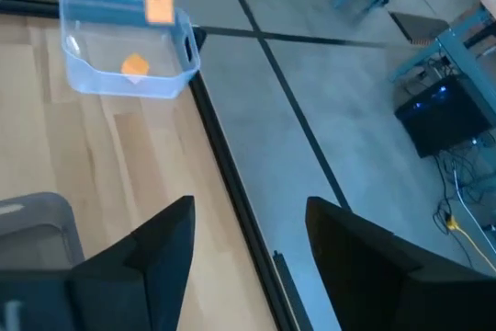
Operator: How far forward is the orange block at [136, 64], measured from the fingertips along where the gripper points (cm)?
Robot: about 41.4 centimetres
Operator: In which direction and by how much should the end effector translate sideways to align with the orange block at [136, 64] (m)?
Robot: left 0.146 metres
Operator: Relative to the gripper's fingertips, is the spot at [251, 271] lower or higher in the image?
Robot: lower
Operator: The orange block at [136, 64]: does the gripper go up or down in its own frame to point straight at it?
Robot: up
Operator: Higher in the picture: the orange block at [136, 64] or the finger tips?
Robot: the orange block at [136, 64]
